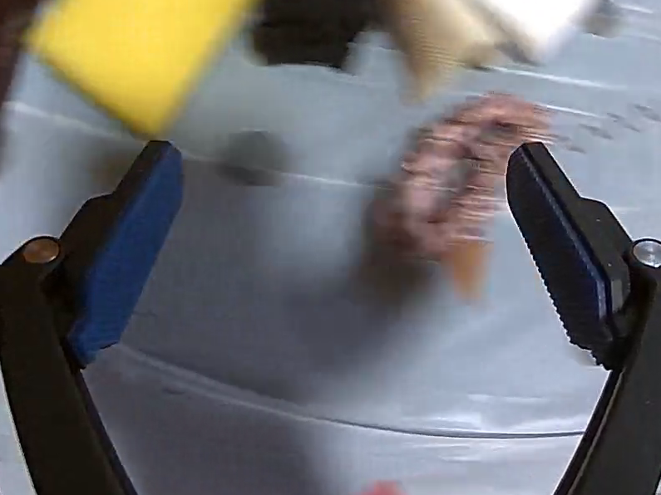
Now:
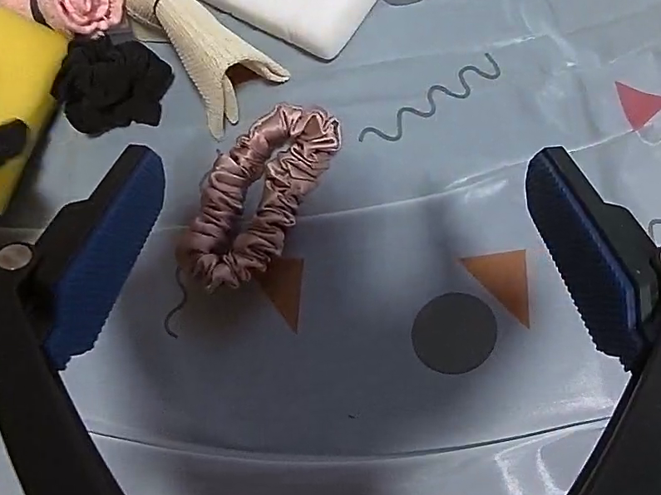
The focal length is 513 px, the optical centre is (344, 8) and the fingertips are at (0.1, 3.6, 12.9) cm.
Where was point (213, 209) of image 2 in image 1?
[425, 176]
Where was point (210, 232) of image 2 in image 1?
[422, 199]
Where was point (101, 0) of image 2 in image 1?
out of view
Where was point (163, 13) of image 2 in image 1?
out of view
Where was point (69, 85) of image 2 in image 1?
[263, 7]
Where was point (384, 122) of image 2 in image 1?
[567, 133]
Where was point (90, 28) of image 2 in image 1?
out of view
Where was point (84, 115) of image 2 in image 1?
[273, 43]
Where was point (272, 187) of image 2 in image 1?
[483, 168]
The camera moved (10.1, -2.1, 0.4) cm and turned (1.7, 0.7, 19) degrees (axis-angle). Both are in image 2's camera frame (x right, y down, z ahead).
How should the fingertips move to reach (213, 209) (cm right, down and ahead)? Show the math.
Match in image 1: (425, 176)
Lens distortion: noticeable, but triangulation still works here
Corrected for the turn = (425, 176) rotated by (-1.7, -0.7, -19) degrees = (473, 157)
Disparity in x = 473 − 213 = 260 px
Pixels from centre = 473 − 344 = 129 px
Depth = (focal length × move right − pixels from centre × move ahead) / disparity = (513 × 10.1 − 129 × 0.4) / 260 = (5181.3 − 51.6) / 260 = 5129.7 / 260 = 19.7 cm
Right of the camera ≈ -5.5 cm
Down from the camera ≈ 8.4 cm
From the fingertips = (right, down, depth) − fingertips = (-5.5, 8.4, 19.7) − (0.1, 3.6, 12.9) = (-5.6, 4.8, 6.8) cm
Between the fingers? no
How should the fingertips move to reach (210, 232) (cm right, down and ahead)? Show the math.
Match in image 1: (422, 199)
Lens distortion: too large to triangulate
Depth ≈ 18.1 cm
Right of the camera ≈ -5.2 cm
Down from the camera ≈ 8.7 cm
From the fingertips = (right, down, depth) − fingertips = (-5.2, 8.7, 18.1) − (0.1, 3.6, 12.9) = (-5.3, 5.1, 5.2) cm
Between the fingers? no
